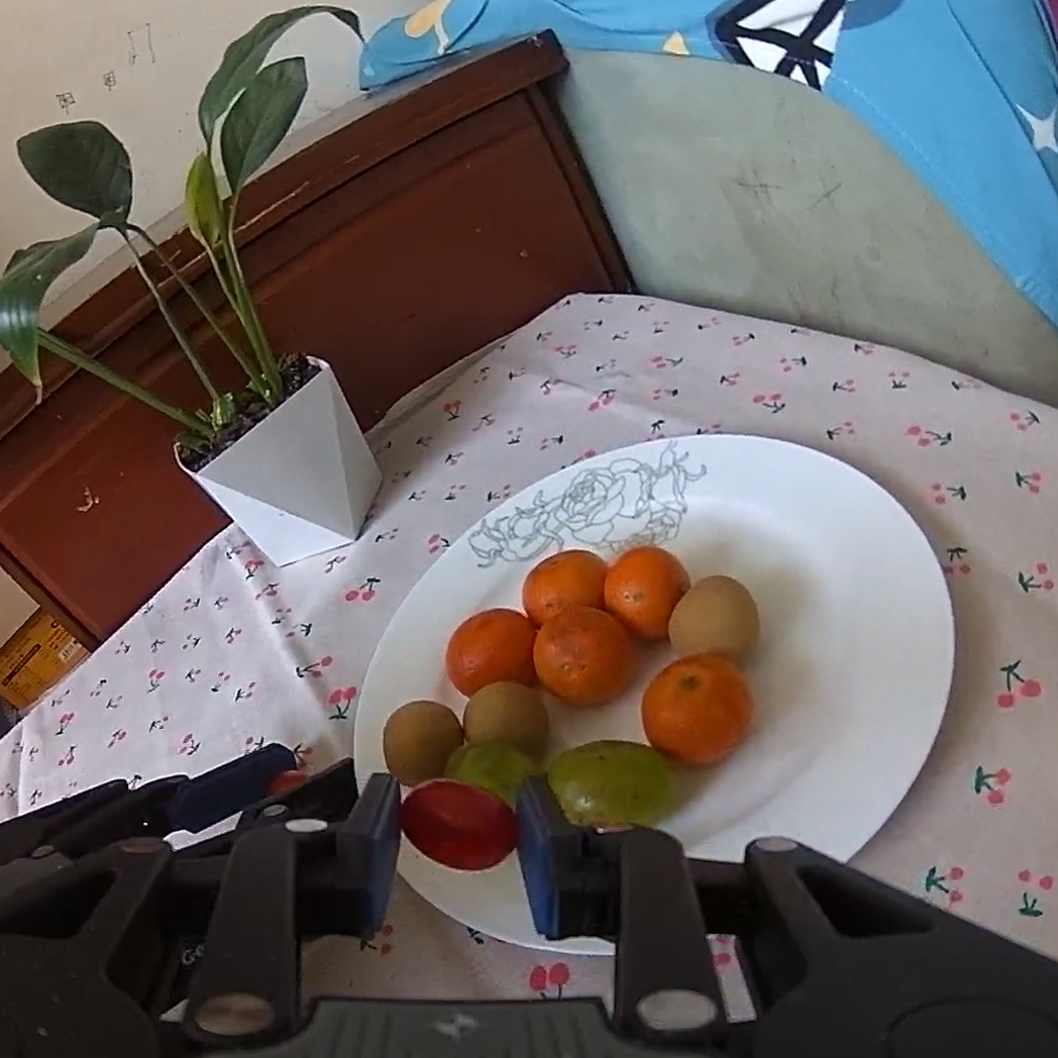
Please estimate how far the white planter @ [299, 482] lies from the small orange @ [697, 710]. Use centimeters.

About 24.3 centimeters

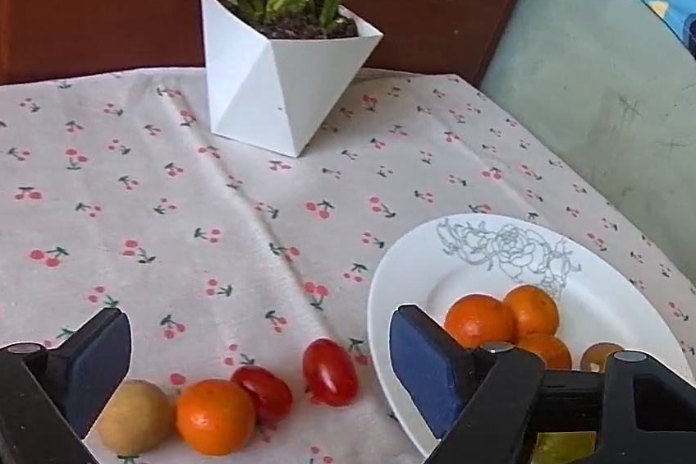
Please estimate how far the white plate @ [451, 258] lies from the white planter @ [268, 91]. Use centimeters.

About 13.8 centimeters

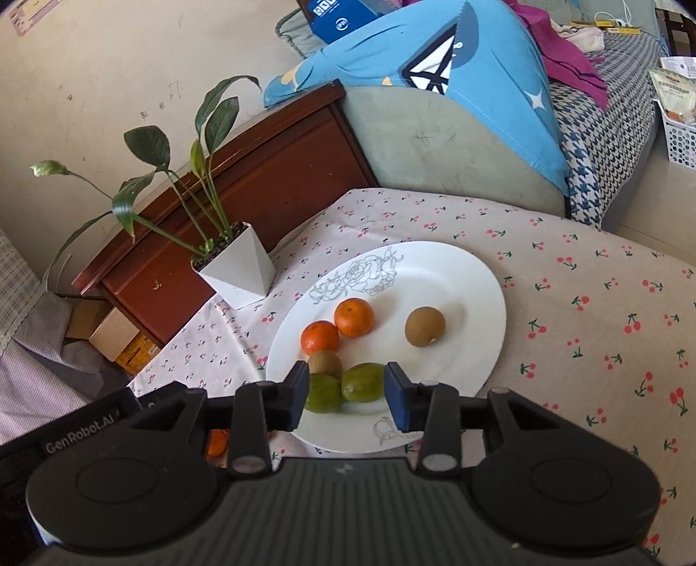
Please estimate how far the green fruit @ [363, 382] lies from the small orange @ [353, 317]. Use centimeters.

About 6.5 centimeters

